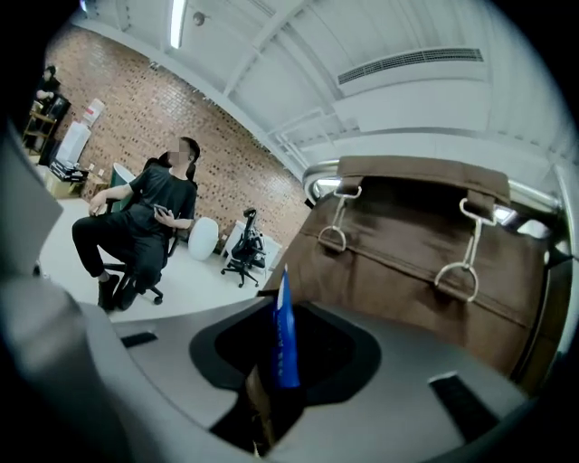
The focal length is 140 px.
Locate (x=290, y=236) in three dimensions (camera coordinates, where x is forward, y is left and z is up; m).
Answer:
(3.648, -0.052, -0.139)

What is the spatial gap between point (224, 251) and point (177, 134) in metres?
2.379

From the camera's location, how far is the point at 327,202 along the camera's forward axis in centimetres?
16.6

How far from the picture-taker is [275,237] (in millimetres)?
3379

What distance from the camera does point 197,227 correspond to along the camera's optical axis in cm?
203.7

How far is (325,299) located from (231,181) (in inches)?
110.82

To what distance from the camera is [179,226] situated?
848 millimetres

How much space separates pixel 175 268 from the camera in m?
1.435

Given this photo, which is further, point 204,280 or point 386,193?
point 204,280

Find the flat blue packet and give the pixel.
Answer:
[285,340]

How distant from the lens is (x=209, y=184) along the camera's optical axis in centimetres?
224.3

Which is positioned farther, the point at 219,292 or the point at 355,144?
the point at 355,144

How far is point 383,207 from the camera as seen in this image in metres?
0.108

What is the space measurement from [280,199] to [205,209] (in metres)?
1.666

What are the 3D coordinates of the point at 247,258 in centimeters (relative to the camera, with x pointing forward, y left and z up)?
(204.0, 63.8, -41.5)

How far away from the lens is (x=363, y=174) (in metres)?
0.107

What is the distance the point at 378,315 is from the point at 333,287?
0.046 m

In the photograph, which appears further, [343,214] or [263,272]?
[263,272]
